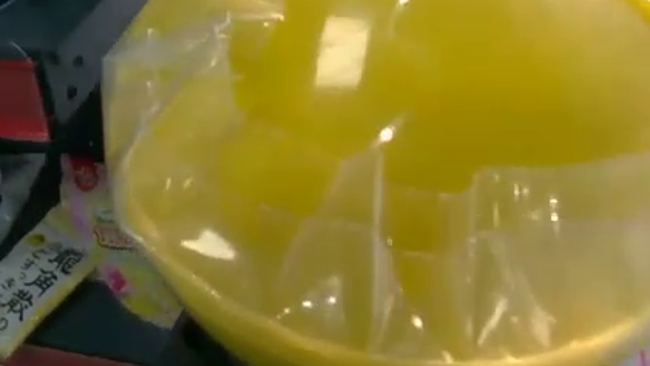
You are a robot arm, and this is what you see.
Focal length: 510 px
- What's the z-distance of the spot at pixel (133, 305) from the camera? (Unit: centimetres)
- The spot at pixel (133, 305) has a depth from the camera of 58.4 centimetres.
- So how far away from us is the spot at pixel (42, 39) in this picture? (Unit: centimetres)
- The range from the camera to the spot at pixel (42, 39) is 25.1 centimetres.
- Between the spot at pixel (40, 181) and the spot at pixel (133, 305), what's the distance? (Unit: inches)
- The vector from the spot at pixel (40, 181) to the spot at pixel (133, 305) has a length of 13.2 inches.
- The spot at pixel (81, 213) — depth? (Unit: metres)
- In this image, the depth of the spot at pixel (81, 213) is roughly 0.546 metres.
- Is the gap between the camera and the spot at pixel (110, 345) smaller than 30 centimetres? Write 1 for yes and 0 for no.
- 0
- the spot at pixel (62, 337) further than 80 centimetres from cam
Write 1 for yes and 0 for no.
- 0
